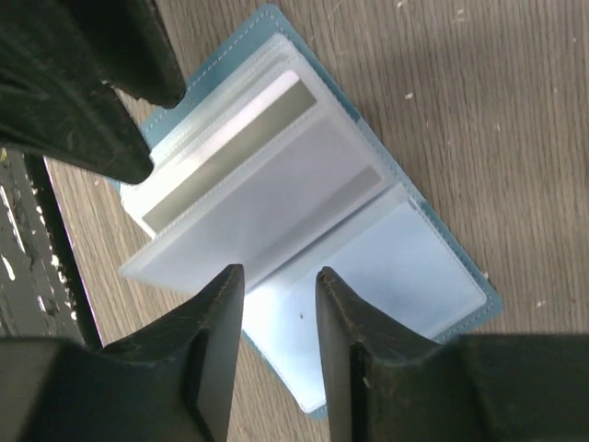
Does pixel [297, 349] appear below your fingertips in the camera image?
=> Yes.
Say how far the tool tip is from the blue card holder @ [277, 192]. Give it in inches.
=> ~1.3 inches.
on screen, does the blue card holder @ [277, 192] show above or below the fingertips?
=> Above.
